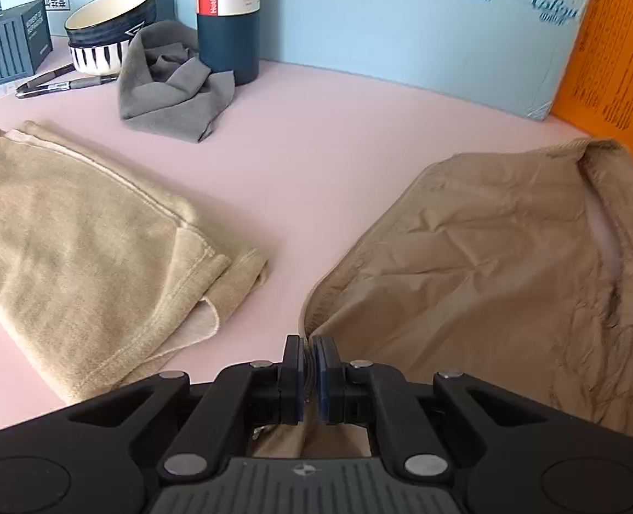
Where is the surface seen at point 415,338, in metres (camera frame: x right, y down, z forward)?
(0.050, 0.041, 0.200)

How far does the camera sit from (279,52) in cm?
44.0

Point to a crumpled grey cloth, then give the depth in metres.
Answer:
[173,93], 0.347 metres

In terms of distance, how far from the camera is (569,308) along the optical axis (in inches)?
8.57

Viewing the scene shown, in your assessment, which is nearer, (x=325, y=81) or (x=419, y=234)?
(x=419, y=234)

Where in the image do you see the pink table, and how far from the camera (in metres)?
[294,164], 0.314 metres

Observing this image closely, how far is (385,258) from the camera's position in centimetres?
24.3

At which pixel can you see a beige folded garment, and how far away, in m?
(74, 246), 0.221 m

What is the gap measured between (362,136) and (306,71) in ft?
0.477

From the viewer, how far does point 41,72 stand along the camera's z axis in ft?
1.392

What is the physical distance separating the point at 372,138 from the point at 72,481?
0.344m

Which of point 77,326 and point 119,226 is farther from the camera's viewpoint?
point 119,226

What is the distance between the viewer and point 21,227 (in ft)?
0.754

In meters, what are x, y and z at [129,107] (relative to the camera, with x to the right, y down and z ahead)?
(-0.173, -0.138, 0.334)

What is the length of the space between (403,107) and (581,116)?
0.828 ft

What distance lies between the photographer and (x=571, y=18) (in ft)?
1.056

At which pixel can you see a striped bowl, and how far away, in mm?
(113, 27), 350 mm

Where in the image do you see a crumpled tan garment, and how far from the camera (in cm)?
[496,263], 24.2 cm

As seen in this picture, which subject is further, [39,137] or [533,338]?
[39,137]

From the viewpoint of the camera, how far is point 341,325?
0.203 metres

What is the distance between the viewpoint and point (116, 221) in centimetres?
24.0

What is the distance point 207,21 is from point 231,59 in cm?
4.8
